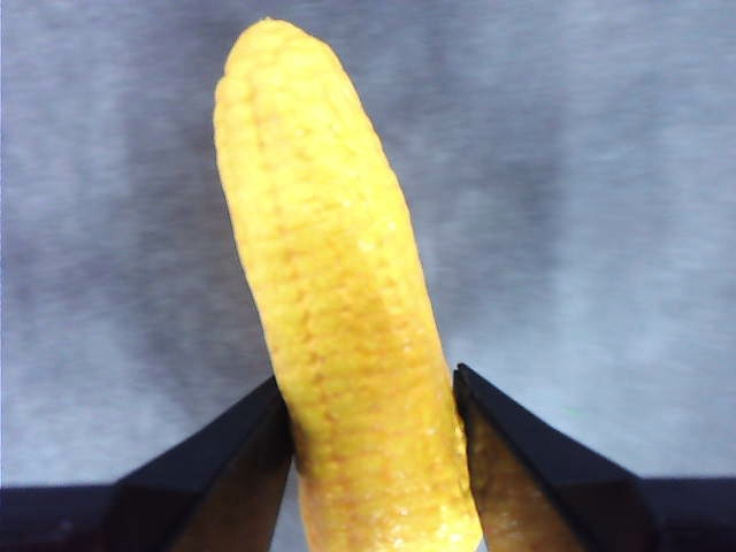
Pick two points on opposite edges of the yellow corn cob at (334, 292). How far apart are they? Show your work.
Real size ≈ 3.8 cm
Edges: (259, 311), (422, 272)
Size in pixels = √((422 − 259)² + (311 − 272)²) = 168 px
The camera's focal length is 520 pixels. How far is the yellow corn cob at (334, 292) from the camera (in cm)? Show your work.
Depth = focal length × real size ÷ size in pixels = 520 × 3.8 ÷ 168 = 11.8 cm
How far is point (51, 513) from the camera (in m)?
0.077
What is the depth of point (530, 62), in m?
0.149
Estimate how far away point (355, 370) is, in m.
0.112
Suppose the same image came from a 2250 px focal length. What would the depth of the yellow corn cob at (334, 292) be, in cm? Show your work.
Depth = focal length × real size ÷ size in pixels = 2250 × 3.8 ÷ 168 = 50.9 cm
